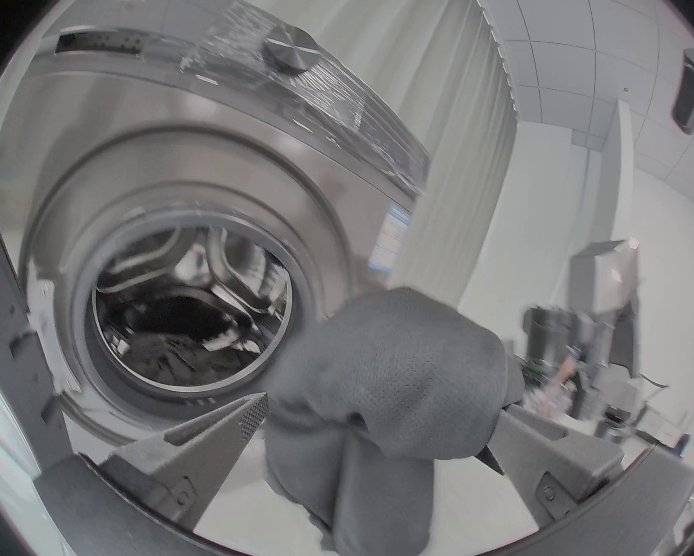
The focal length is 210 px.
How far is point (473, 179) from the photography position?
136.3 centimetres

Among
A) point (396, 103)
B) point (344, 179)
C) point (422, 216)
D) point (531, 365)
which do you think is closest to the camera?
point (531, 365)

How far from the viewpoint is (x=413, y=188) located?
32.8 cm

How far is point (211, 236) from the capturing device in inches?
16.33

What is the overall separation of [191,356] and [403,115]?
1.12m

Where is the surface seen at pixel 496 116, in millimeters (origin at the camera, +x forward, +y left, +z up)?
(1255, -1244, 1415)

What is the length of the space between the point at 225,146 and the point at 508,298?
2499mm

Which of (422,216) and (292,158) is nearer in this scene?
(292,158)

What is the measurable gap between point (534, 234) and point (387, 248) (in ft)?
7.58

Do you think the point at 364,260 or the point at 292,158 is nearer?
the point at 292,158

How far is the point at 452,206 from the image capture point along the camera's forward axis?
4.338 feet

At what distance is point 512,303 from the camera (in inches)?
70.85

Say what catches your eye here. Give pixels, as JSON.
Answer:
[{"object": "garment", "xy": [393, 382]}]

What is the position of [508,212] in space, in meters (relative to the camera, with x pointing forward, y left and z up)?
(1.840, -1.741, 0.742)

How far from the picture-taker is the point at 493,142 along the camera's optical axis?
4.495ft

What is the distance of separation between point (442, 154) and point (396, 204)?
103.1cm

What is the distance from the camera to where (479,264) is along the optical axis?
2081 mm

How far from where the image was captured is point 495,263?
6.400 feet
